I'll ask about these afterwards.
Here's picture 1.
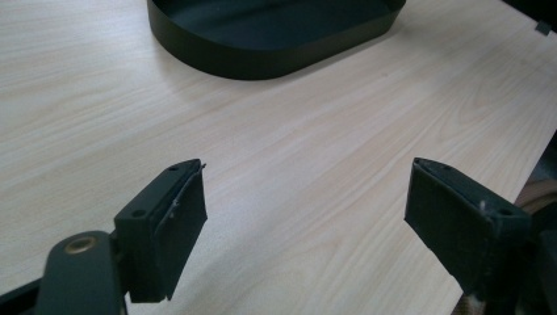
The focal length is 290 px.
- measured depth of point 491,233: 6.4 cm
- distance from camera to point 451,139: 24.3 cm
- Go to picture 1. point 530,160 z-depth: 25.2 cm
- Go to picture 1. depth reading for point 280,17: 28.5 cm
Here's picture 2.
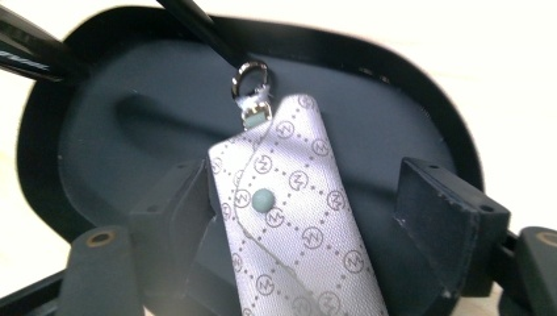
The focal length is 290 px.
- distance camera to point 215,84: 18.5 cm
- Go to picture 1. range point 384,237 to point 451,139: 12.5 cm
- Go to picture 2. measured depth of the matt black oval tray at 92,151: 21.8 cm
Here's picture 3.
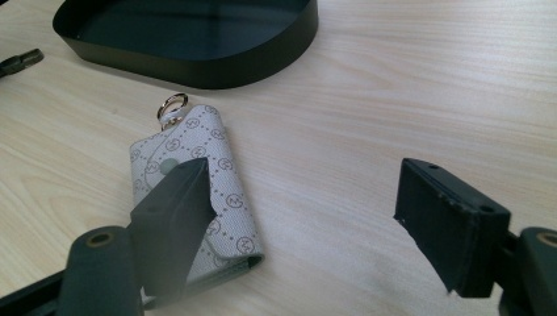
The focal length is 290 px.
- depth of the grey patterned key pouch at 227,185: 15.0 cm
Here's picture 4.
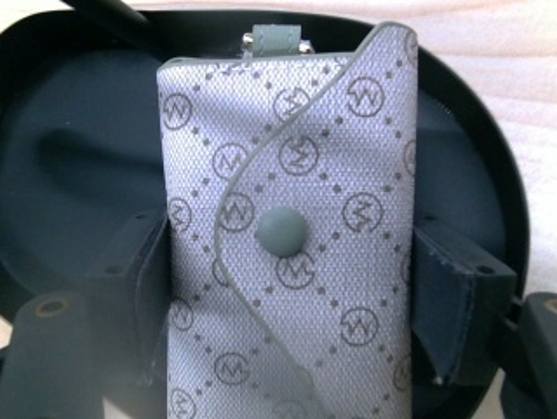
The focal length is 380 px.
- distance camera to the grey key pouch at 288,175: 7.8 cm
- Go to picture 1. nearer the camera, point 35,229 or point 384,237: point 35,229
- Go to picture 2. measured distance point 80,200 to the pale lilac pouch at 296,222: 18.0 cm
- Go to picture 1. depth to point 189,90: 20.6 cm
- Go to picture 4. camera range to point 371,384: 8.2 cm
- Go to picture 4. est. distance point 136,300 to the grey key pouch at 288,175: 3.8 cm
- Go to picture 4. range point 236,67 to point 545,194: 10.0 cm
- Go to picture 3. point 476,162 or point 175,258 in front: point 175,258
